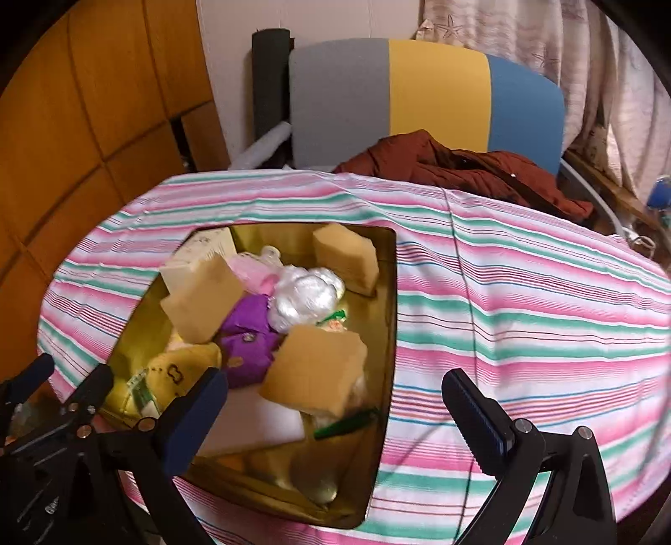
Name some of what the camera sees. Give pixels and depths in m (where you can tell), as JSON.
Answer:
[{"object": "tan sponge", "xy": [315, 368], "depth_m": 0.170}, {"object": "red-brown jacket", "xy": [461, 167], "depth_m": 0.512}, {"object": "curtain", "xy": [587, 63]}, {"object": "chair", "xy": [419, 91], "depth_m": 0.655}]

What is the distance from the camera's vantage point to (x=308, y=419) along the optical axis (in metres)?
0.19

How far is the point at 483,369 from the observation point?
0.21m

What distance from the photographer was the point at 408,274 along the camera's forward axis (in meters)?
0.29

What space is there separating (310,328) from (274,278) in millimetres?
98

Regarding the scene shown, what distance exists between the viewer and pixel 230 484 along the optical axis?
6.32 inches

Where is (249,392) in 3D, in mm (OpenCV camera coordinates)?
(-69, 80, 192)

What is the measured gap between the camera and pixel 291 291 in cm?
22.5

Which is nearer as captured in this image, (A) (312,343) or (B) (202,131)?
(A) (312,343)

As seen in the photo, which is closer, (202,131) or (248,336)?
(248,336)

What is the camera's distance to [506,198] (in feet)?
1.55

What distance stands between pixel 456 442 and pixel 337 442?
0.322 feet

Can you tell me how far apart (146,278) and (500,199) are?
0.73 m

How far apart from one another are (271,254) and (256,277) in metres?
0.05

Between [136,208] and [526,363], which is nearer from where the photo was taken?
[526,363]

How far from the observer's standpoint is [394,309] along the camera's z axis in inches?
8.03

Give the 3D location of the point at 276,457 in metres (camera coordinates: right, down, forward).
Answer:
(-0.047, 0.133, 0.177)

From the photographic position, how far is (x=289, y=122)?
85.9cm
